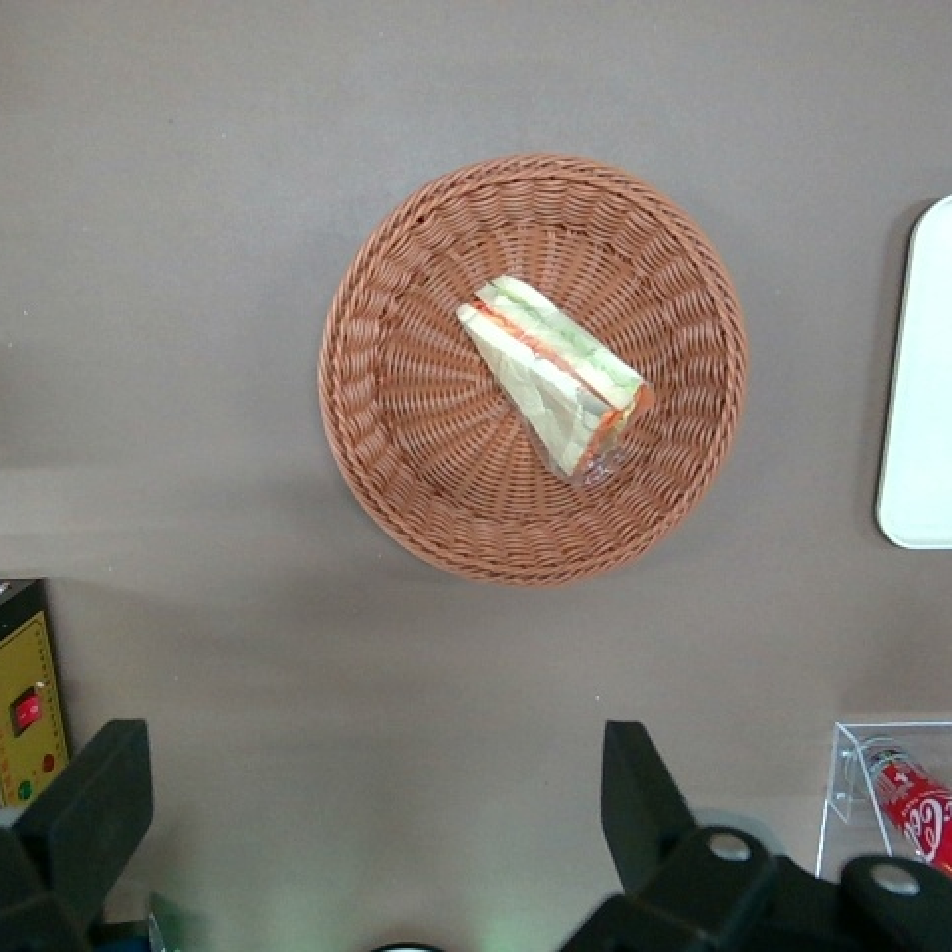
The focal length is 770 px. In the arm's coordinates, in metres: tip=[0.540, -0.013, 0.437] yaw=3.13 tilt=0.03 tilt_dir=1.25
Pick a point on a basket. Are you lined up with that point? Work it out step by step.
Basket: pixel (395, 427)
Spot straight below the gripper: (425, 448)
Error right in the image ~ -0.021 m
Error up in the image ~ 0.016 m
Image right, in the arm's axes = (cos(yaw), sin(yaw)) = (cos(3.13), sin(3.13)) = (-1.000, 0.012)
Image up, in the arm's axes = (-sin(yaw), cos(yaw)) = (-0.012, -1.000)
Move = error right * image right + error up * image up = -0.021 * (-1.000, 0.012) + 0.016 * (-0.012, -1.000) = (0.021, -0.016) m
Target = tip + move = (0.540, -0.013) + (0.021, -0.016) = (0.561, -0.029) m
Distance to move = sqrt(0.021**2 + (-0.016)**2) = 0.026 m
Lined up (within 0.02 m)? 0.026 >= 0.02, so no
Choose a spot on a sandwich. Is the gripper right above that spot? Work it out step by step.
Sandwich: pixel (556, 379)
Spot straight below the gripper: (425, 448)
Error right in the image ~ 0.083 m
Error up in the image ~ 0.055 m
Image right, in the arm's axes = (cos(yaw), sin(yaw)) = (cos(3.13), sin(3.13)) = (-1.000, 0.012)
Image up, in the arm's axes = (-sin(yaw), cos(yaw)) = (-0.012, -1.000)
Move = error right * image right + error up * image up = 0.083 * (-1.000, 0.012) + 0.055 * (-0.012, -1.000) = (-0.084, -0.054) m
Target = tip + move = (0.540, -0.013) + (-0.084, -0.054) = (0.456, -0.067) m
Distance to move = sqrt((-0.084)**2 + (-0.054)**2) = 0.100 m
Lined up (within 0.02 m)? 0.100 >= 0.02, so no
